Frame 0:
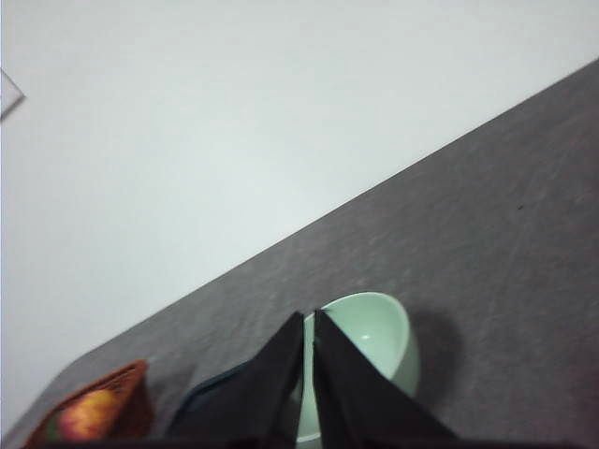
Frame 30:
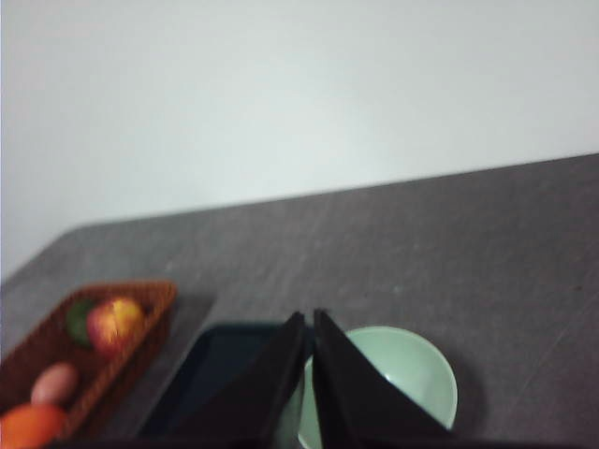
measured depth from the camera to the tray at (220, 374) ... 486 mm
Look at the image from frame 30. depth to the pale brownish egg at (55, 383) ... 483 mm
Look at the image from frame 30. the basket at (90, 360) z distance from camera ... 560 mm
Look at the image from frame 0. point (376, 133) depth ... 699 mm
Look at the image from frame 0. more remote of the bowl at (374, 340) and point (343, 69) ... point (343, 69)
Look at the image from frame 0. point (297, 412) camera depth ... 103 mm
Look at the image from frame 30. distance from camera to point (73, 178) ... 944 mm
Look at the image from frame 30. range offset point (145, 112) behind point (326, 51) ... 147 mm
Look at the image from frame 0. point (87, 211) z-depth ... 823 mm
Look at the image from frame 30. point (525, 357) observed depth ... 394 mm
